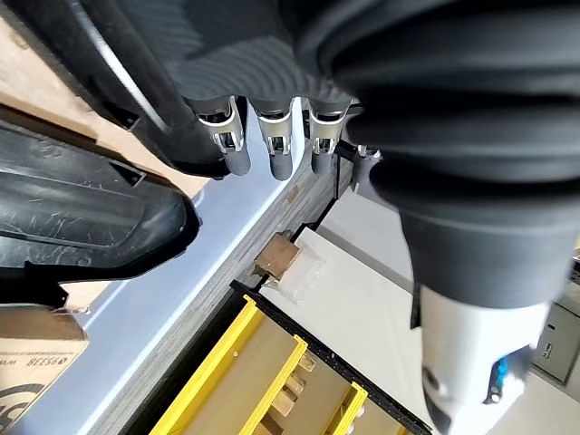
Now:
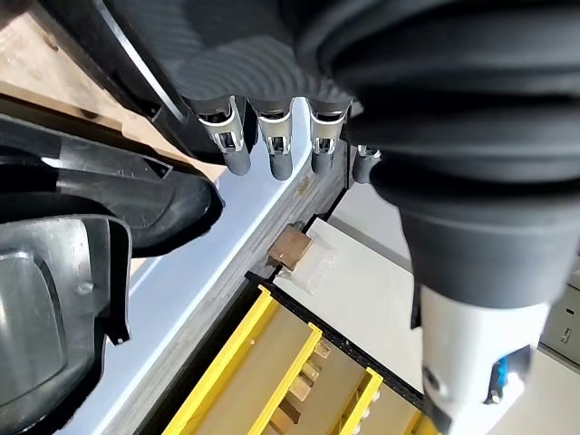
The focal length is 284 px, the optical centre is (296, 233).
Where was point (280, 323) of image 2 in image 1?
[265, 335]
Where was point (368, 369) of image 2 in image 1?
[353, 383]
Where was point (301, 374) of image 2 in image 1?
[284, 388]
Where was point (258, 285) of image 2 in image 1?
[244, 295]
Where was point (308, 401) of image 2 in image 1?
[291, 417]
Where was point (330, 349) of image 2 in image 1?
[315, 362]
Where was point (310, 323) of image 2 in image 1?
[295, 336]
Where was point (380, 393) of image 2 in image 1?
[364, 409]
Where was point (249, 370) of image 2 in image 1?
[231, 383]
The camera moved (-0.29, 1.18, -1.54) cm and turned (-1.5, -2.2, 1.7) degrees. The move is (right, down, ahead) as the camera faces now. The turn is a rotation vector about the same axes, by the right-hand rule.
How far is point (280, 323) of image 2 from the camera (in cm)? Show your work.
Same point in image 1: (265, 335)
Lens distortion: small
Without the rotation = (265, 335) rotated by (1.5, 2.2, -1.7) degrees = (279, 327)
Disparity in y = 327 - 323 = 4 px, too small to triangulate
Estimated depth: about 151.8 cm
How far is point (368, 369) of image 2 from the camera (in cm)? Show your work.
Same point in image 1: (353, 383)
Lens distortion: small
Without the rotation = (353, 383) rotated by (1.5, 2.2, -1.7) degrees = (368, 373)
Disparity in y = 373 - 369 = 4 px, too small to triangulate
Estimated depth: about 132.3 cm
